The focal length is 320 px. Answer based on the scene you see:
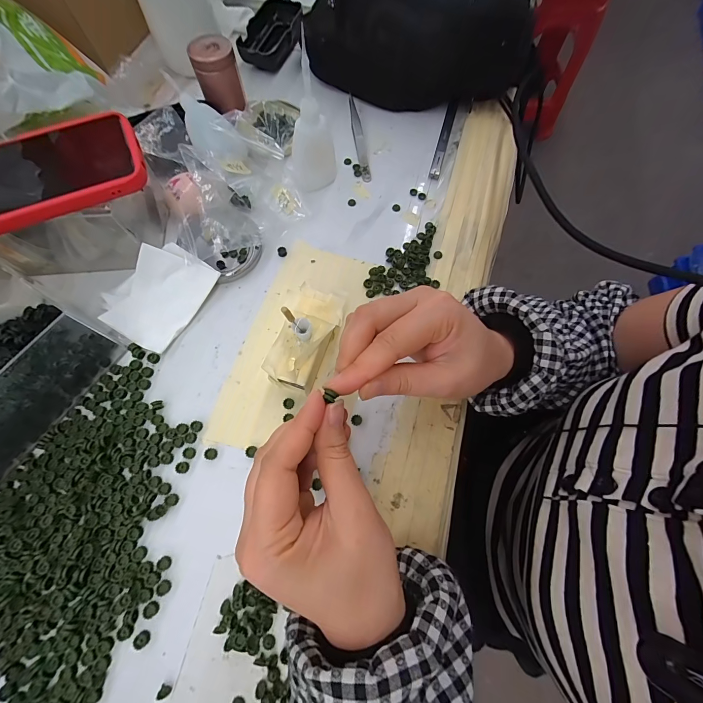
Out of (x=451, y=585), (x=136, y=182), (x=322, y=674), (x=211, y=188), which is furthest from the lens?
(x=211, y=188)

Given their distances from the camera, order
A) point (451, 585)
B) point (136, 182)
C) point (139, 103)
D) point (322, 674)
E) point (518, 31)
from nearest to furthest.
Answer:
point (322, 674)
point (451, 585)
point (136, 182)
point (518, 31)
point (139, 103)

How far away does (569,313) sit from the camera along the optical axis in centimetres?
30.2

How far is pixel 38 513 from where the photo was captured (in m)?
0.228

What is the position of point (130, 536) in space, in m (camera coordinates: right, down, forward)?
(-0.158, 0.132, 0.226)

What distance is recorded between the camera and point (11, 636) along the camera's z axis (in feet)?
0.676

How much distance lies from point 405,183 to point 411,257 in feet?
0.333

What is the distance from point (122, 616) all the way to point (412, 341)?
0.861ft

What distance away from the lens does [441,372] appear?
19.1 cm

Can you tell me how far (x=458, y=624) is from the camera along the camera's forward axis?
7.14 inches

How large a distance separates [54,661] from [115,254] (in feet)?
0.973

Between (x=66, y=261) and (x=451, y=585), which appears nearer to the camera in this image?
(x=451, y=585)

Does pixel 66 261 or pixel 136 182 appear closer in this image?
pixel 136 182

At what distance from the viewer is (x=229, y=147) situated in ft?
1.040

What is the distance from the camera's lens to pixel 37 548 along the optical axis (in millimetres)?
220

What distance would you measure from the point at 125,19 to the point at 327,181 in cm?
32.8

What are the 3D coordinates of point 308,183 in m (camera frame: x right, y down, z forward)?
(-0.046, -0.176, 0.329)

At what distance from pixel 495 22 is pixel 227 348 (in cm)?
41.5

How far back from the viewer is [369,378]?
0.174m

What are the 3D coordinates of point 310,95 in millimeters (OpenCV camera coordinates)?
(-54, -331, 406)

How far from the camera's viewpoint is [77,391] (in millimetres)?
260

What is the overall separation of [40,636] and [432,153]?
0.518 metres

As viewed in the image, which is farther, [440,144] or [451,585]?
[440,144]
